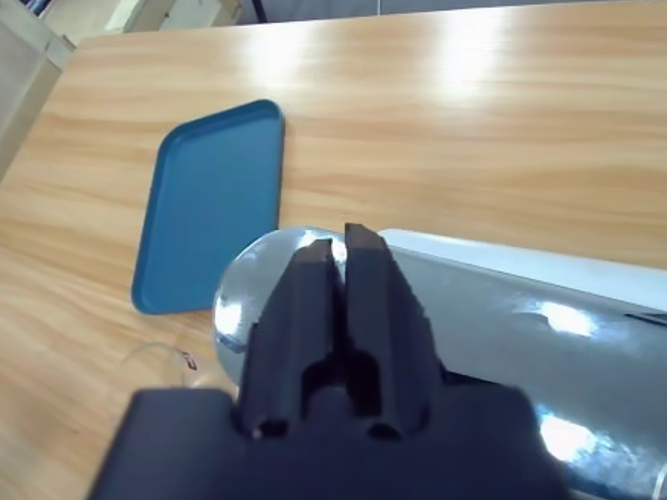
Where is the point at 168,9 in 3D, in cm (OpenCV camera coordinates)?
(-41.9, -60.9, 118.8)

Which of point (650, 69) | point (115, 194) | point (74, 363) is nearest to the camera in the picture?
point (650, 69)

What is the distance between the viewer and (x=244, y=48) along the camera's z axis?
1.902 feet

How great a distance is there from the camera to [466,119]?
0.41 metres

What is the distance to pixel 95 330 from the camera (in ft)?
1.59

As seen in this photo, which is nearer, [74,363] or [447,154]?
[447,154]

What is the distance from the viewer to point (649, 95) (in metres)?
0.35

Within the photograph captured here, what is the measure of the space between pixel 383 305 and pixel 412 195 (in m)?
0.32

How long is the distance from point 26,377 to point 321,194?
0.39 meters

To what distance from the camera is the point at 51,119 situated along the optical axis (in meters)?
0.70

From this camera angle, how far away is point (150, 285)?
0.48 m

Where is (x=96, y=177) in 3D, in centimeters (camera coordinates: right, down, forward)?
(-30.8, -9.4, 59.5)

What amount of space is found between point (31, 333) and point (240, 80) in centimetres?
39.0

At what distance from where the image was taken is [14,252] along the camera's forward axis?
0.60 meters

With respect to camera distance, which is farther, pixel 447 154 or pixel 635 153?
pixel 447 154

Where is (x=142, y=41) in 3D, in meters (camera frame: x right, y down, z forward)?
(-0.280, -0.306, 0.685)

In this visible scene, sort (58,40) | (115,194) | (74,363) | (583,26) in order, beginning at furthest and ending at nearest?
1. (58,40)
2. (115,194)
3. (74,363)
4. (583,26)

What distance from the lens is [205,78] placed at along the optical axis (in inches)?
23.08

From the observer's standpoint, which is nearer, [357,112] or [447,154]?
[447,154]

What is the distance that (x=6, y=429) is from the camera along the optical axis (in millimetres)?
479

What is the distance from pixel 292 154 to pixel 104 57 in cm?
44.0

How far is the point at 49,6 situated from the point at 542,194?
61.10 inches

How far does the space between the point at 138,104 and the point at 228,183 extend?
0.777ft
